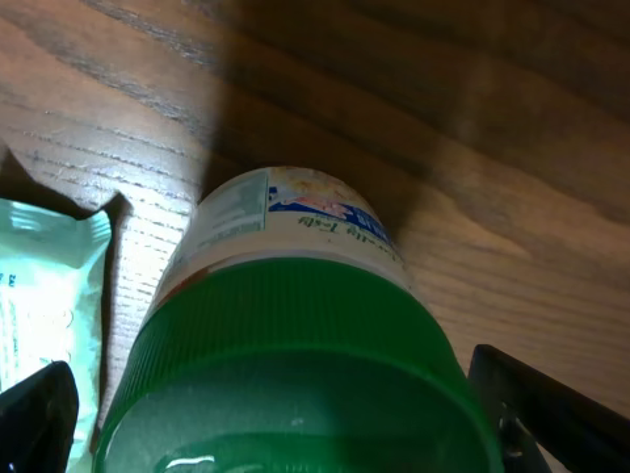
> where's the pale mint foil packet at <7, 258> from the tool tip, lateral vertical and depth
Round it. Answer in a sentence.
Head 0.08 meters to the left, 0.01 meters up and 0.04 meters forward.
